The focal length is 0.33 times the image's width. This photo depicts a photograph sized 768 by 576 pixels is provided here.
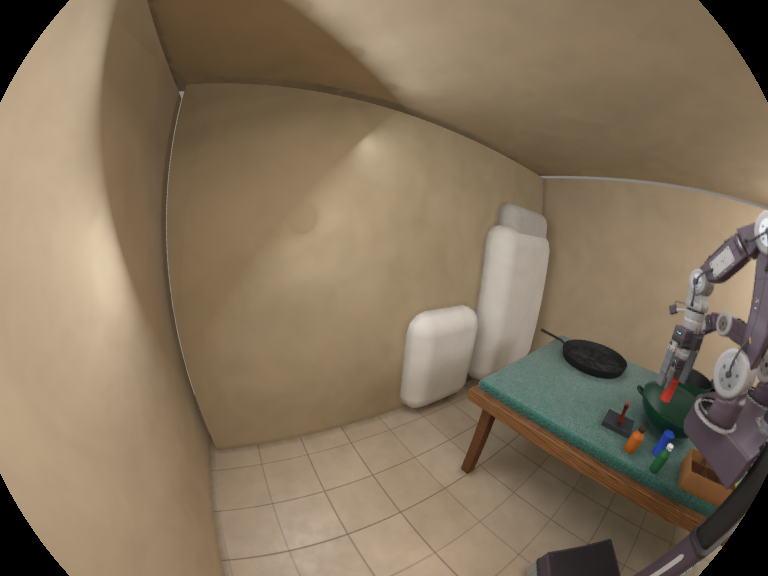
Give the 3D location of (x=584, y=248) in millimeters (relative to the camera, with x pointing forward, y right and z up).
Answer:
(2070, 2069, 408)

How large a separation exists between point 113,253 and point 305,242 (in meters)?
0.939

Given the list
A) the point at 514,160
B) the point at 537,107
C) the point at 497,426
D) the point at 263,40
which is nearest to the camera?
the point at 263,40

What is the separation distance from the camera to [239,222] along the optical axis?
1100 millimetres

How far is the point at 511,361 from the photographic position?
7.675 ft

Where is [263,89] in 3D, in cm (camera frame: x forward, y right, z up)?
(95.3, -62.7, 103.2)

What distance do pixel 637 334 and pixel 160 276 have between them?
363.8 cm

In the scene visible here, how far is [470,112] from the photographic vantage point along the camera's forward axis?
52.27 inches

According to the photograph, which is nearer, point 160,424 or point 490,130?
point 160,424

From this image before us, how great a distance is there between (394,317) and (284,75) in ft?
5.333

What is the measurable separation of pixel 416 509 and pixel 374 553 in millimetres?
365

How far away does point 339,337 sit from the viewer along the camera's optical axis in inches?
60.57

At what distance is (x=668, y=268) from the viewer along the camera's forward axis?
4.175ft

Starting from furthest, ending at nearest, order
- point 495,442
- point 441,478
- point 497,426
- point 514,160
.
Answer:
point 514,160 > point 497,426 > point 495,442 > point 441,478

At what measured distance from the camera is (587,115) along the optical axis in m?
0.909

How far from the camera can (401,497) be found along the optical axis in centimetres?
113.3

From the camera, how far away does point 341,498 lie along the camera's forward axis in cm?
110.0

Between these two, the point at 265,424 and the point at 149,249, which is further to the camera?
the point at 265,424

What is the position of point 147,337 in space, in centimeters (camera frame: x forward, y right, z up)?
(72.7, -97.4, -20.4)

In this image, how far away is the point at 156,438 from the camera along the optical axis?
57.4cm

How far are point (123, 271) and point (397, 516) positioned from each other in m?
1.674

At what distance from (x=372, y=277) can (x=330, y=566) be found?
1.636 meters

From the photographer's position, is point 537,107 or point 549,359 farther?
point 549,359
